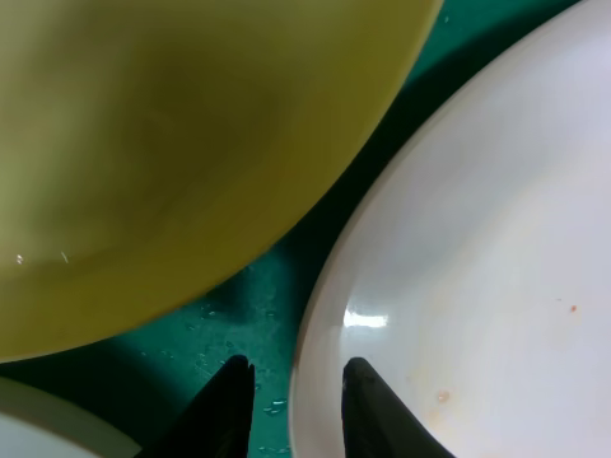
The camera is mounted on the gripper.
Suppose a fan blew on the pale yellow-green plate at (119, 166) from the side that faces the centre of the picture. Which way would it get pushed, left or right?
Left.

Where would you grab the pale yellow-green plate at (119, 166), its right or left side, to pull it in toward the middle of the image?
Right.

